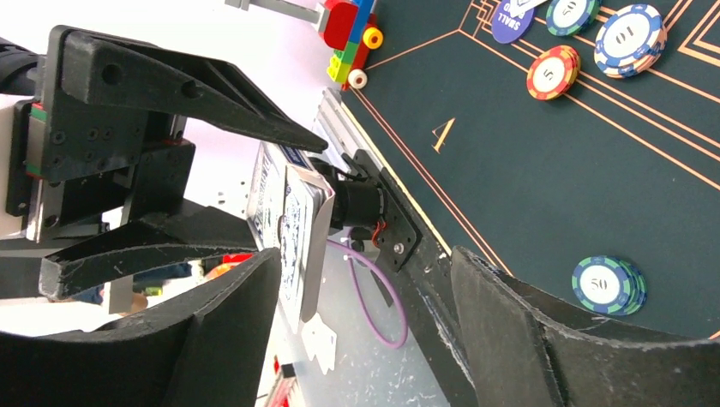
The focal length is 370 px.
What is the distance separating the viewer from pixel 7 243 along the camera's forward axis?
1.219 feet

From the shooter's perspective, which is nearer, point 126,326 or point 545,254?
point 126,326

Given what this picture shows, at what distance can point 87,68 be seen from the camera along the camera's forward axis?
131mm

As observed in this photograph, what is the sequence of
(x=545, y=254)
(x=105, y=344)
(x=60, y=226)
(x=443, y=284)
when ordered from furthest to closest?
1. (x=443, y=284)
2. (x=545, y=254)
3. (x=60, y=226)
4. (x=105, y=344)

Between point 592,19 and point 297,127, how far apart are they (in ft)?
0.81

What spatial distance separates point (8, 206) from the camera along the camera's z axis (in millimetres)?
151

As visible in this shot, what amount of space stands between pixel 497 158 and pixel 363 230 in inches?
9.13

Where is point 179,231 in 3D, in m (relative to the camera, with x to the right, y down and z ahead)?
(-0.100, 0.016, 0.208)

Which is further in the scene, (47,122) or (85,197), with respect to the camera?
(85,197)

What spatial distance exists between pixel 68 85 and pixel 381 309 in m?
0.45

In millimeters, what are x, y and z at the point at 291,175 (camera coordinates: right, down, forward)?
(-31, -13, 169)

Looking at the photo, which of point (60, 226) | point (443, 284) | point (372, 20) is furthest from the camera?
point (372, 20)

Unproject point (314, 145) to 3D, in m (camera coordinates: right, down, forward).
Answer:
(-0.026, -0.033, 0.210)

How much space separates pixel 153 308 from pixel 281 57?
629 mm

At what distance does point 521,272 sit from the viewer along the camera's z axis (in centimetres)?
33.1

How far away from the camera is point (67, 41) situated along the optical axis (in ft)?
0.43

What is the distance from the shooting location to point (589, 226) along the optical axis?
0.28m

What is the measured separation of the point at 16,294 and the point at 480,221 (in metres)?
1.15

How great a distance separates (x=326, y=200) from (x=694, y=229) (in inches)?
9.25

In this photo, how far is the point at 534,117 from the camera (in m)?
0.33

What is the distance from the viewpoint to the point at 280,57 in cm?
64.6

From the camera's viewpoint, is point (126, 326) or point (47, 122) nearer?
point (126, 326)

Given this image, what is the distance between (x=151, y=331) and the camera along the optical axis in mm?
66
